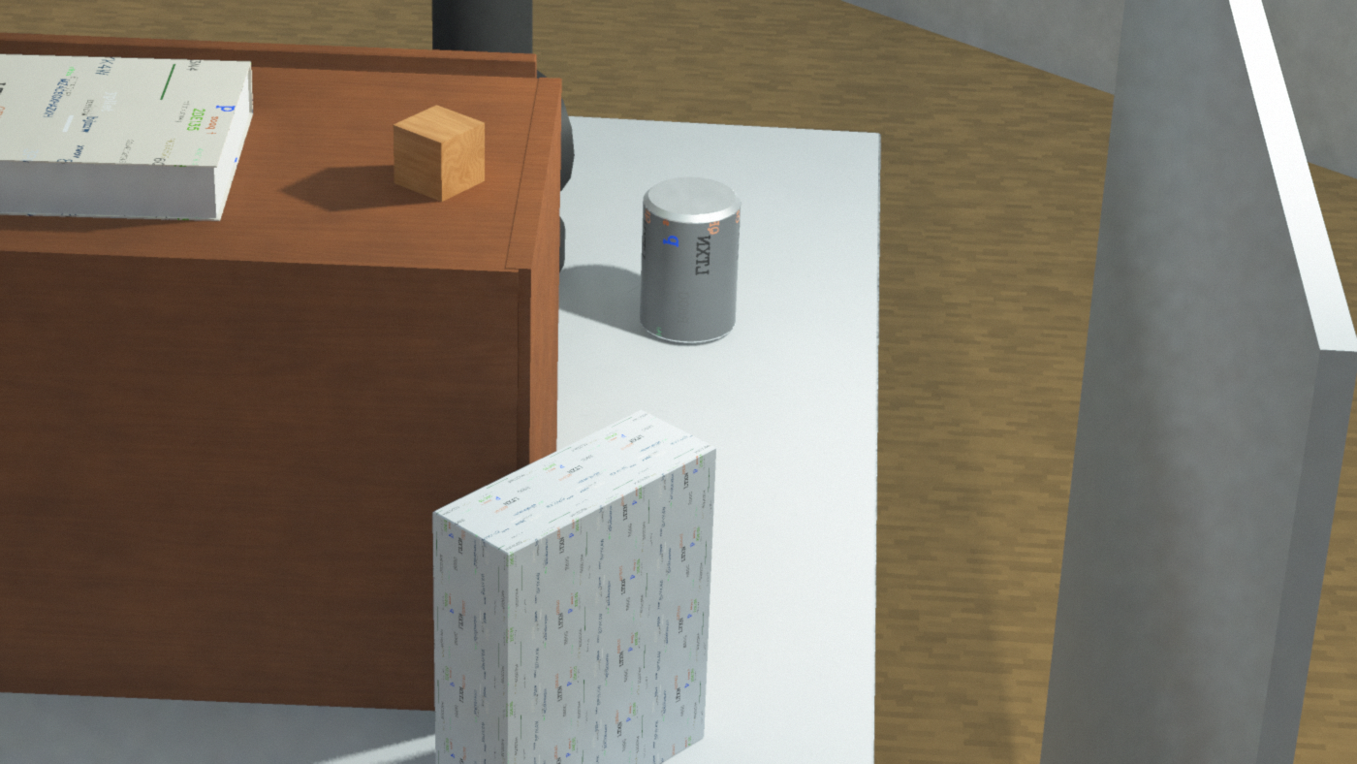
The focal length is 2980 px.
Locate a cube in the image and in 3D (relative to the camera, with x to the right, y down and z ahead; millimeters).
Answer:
(439, 152), at (-141, -135, 1759)

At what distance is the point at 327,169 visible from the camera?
180.8 centimetres

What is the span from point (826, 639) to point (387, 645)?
29.4 centimetres

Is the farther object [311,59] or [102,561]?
[311,59]

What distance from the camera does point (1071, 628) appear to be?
2.710 m

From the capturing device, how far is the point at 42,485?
1.777m

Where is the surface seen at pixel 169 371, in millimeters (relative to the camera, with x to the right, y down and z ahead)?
(-297, -6, 1736)

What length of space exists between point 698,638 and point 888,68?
10.867 ft

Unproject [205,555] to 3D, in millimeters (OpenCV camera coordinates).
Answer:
(-286, 104, 1798)

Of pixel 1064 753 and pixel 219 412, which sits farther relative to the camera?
pixel 1064 753

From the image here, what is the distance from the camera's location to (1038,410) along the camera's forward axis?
401.4 centimetres

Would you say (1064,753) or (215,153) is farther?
(1064,753)

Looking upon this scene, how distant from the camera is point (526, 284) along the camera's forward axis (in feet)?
5.595

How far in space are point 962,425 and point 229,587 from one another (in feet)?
7.420

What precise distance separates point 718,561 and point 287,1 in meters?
3.350

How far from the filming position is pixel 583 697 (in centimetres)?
172.4

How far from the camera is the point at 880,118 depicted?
15.853 feet

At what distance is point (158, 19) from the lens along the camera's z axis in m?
5.098
